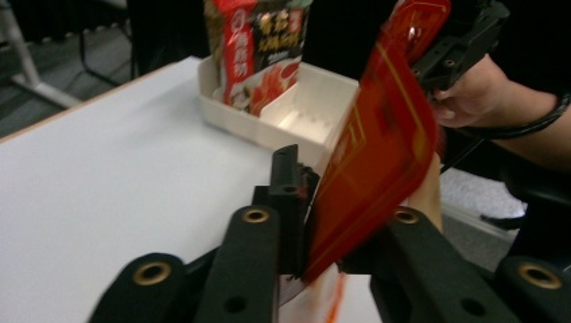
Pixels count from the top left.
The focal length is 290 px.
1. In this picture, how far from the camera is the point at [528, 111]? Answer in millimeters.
Roughly 292 mm.
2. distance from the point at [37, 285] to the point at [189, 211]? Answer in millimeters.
I'd say 142 mm.
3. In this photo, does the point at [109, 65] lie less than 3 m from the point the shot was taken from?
Yes
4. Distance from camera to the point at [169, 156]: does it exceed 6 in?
Yes
